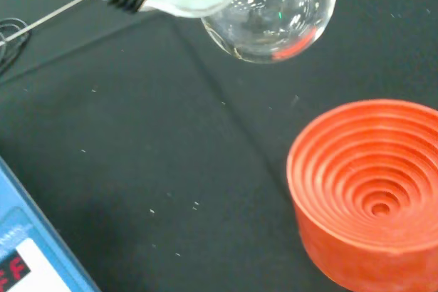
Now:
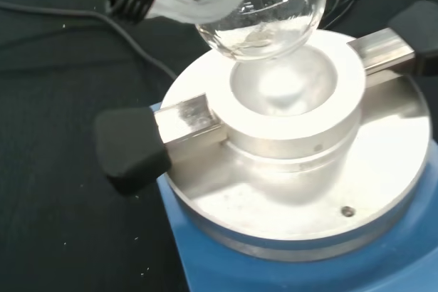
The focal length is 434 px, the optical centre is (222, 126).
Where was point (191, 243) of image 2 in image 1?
out of view
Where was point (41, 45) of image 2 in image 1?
out of view
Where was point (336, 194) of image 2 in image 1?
out of view
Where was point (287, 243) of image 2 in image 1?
out of view
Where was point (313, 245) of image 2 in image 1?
out of view
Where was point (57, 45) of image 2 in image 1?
out of view
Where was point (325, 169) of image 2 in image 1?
out of view
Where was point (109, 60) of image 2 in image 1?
out of view
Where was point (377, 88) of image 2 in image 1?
out of view
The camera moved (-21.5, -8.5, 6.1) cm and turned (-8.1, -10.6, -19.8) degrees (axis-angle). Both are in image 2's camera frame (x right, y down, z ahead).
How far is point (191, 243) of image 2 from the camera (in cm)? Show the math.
Same point in image 1: out of view, so can't triangulate
Depth ≈ 23.0 cm
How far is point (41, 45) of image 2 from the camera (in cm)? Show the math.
Same point in image 1: out of view, so can't triangulate
Depth ≈ 45.1 cm
